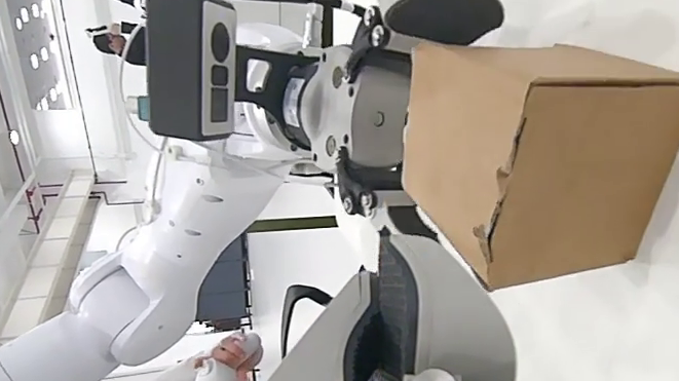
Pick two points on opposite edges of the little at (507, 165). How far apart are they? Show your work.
Actual size ≈ 11.3 cm
Edges: (403, 154), (665, 182)
Size in the image = √((665 - 403)² + (182 - 154)²) = 263 px
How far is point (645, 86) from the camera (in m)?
0.17
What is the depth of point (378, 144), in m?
0.28
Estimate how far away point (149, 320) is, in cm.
47.7
